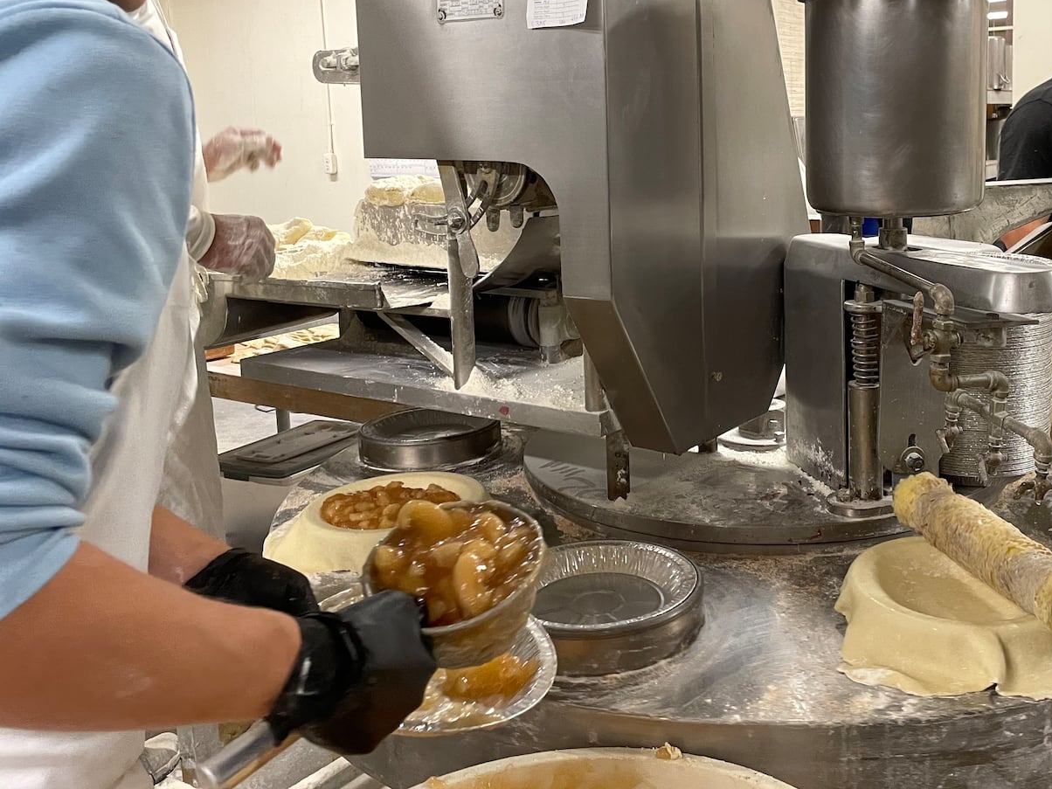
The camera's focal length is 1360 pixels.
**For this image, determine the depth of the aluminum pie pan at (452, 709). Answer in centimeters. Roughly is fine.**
Somewhere near 139 cm.

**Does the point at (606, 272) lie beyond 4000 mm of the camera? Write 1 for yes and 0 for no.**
0

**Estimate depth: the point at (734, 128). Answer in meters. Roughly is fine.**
That's 1.88 m.

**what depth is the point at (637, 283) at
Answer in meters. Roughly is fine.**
I'd estimate 1.70 m.

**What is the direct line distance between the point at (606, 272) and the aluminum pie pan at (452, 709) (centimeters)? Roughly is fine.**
Roughly 53 cm.

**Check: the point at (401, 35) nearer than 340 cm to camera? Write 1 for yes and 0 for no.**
1

